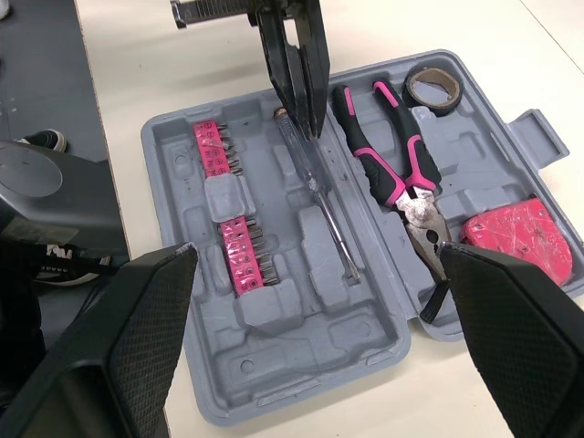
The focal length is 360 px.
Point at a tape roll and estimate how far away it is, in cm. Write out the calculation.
Position in the image: (431, 75)
Edges: (405, 81), (460, 99)
Span in pixels = √((460 − 405)² + (99 − 81)²) = 58 px
Physical span ≈ 4.4 cm
Depth = focal length × physical span / span in pixels = 360 × 4.4 / 58 = 27.3 cm
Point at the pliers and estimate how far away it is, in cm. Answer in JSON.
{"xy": [426, 228], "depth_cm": 22.3}
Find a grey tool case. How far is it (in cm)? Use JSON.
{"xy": [268, 349], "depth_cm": 19.6}
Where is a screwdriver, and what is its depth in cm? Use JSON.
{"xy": [303, 151], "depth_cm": 24.3}
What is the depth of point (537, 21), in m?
0.334
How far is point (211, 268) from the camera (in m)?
0.210
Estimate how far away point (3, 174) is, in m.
0.297
